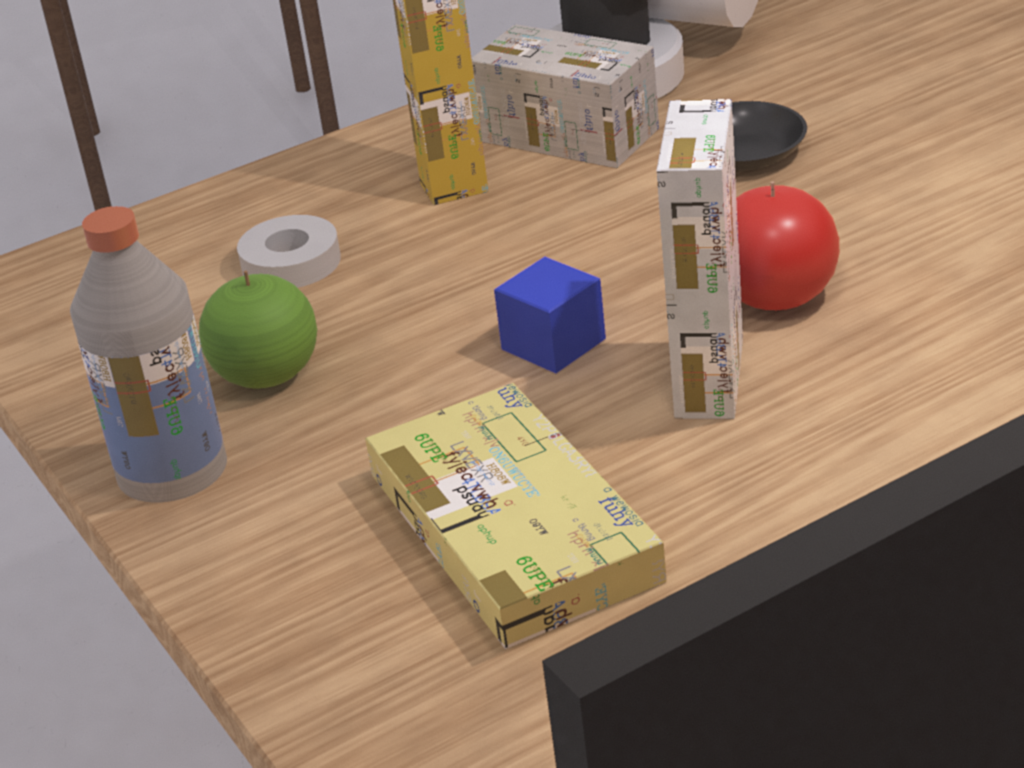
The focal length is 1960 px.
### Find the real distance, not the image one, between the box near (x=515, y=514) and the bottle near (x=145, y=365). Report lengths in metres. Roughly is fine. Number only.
0.2

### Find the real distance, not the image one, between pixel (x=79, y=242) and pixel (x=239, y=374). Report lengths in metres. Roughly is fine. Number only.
0.3

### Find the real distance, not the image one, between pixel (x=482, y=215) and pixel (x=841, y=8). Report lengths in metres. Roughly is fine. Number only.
0.4

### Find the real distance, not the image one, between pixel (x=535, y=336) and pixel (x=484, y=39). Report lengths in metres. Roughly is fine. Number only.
2.4

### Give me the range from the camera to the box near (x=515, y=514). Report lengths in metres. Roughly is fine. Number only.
1.1

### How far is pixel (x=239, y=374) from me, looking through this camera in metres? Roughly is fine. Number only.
1.3

